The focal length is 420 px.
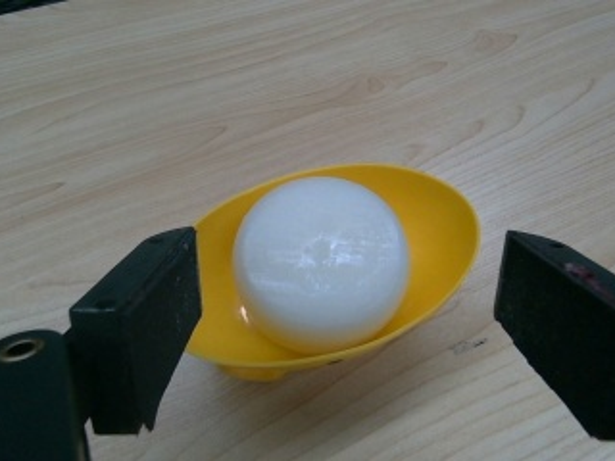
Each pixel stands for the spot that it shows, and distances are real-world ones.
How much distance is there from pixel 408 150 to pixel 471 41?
0.403ft

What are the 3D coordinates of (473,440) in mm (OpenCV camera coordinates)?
(70, 89, 176)

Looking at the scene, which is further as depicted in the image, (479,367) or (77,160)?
(77,160)

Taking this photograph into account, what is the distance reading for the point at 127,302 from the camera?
6.6 cm

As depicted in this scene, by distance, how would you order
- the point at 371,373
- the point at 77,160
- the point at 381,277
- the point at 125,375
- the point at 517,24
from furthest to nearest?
the point at 517,24 → the point at 77,160 → the point at 371,373 → the point at 381,277 → the point at 125,375

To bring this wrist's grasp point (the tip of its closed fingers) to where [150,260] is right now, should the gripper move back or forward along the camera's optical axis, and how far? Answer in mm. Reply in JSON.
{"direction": "back", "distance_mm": 34}

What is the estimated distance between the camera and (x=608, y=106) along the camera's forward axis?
27.7 cm

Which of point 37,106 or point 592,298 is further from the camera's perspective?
point 37,106

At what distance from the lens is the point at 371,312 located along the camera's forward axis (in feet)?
0.47

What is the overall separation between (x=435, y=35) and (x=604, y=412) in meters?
0.30

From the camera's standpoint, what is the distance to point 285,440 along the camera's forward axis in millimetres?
174

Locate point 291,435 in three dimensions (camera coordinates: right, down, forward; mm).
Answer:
(-7, 86, 175)

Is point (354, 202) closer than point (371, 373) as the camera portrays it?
Yes

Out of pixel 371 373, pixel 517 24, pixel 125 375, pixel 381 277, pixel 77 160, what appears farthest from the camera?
pixel 517 24

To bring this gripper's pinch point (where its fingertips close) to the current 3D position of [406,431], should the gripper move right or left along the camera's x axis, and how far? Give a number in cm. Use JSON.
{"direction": "right", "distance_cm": 3.3}

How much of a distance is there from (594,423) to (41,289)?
0.735ft

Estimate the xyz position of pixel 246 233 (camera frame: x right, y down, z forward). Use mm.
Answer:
(-22, 1, 154)

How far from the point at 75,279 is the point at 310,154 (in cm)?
14.3

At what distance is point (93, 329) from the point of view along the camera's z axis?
64 mm

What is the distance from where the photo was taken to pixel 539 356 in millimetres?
83

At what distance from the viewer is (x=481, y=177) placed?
24.5 centimetres

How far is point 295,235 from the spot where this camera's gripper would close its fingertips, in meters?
0.04

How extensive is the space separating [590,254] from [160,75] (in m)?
0.28

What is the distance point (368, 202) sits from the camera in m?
0.16

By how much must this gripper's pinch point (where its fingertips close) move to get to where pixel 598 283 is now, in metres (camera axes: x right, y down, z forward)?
(0.041, 0.002, -0.042)

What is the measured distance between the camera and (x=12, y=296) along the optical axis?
0.662ft

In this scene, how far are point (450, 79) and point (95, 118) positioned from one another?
0.24 metres
